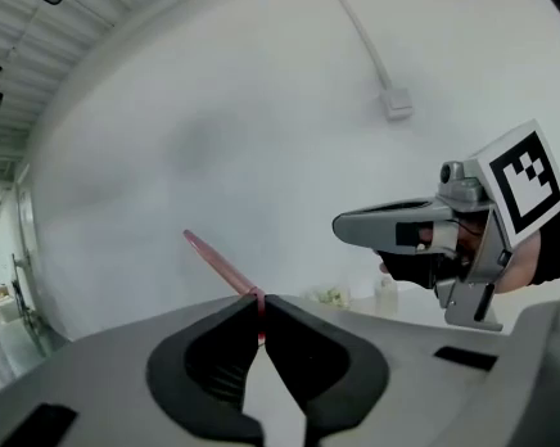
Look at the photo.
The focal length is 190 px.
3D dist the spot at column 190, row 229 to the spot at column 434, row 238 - 709 millimetres.
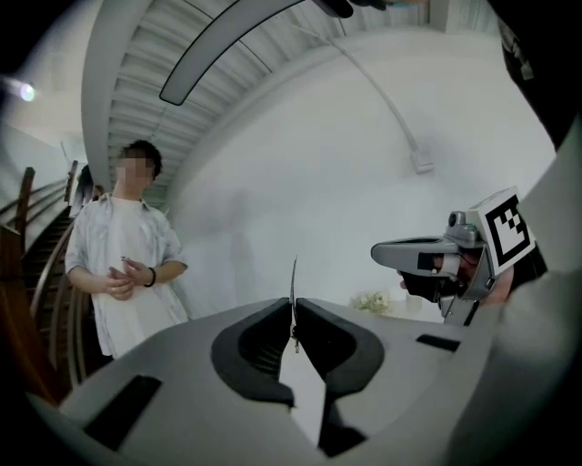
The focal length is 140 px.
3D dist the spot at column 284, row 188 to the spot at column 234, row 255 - 640 millimetres.
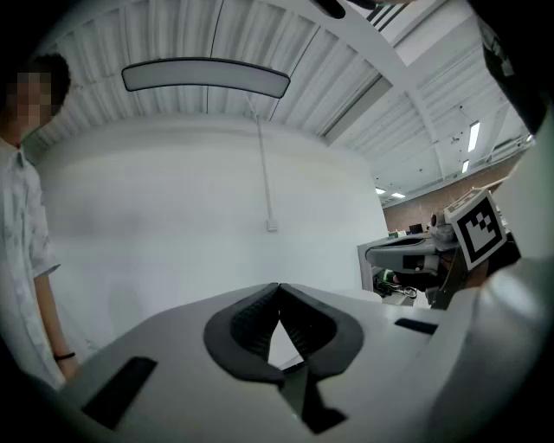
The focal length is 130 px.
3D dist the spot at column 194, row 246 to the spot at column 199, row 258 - 89 millimetres.
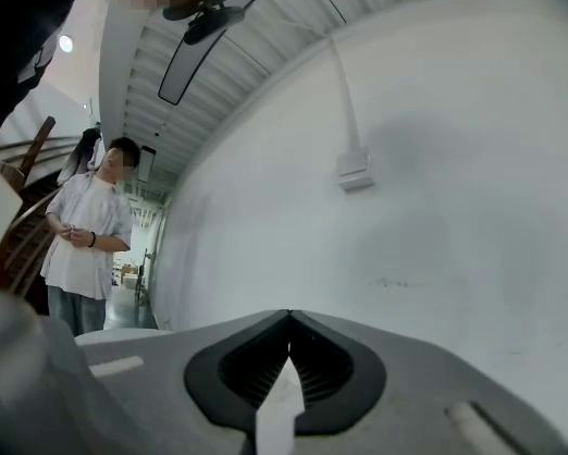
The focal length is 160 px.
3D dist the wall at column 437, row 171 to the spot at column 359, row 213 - 198 millimetres.
